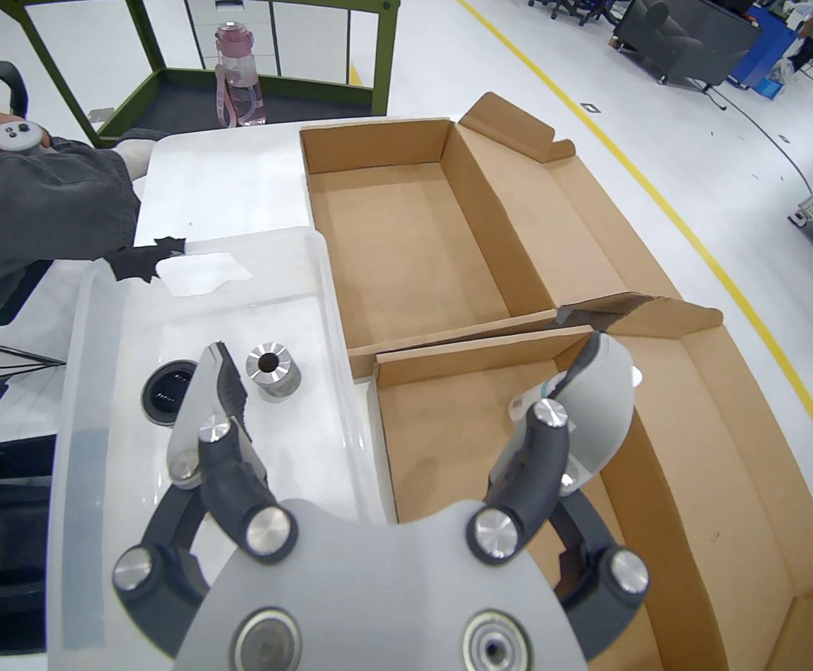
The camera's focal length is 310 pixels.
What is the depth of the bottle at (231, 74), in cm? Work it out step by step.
Actual span ≈ 9.3 cm
Endpoints: (216, 76), (256, 71)
Span in the image = √((256 − 216)² + (76 − 71)²) = 40 px
Depth = focal length × actual span ÷ span in the image = 310 × 9.3 ÷ 40 = 72.1 cm
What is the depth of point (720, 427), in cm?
31.4
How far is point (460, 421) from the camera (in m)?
0.300
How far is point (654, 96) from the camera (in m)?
2.149
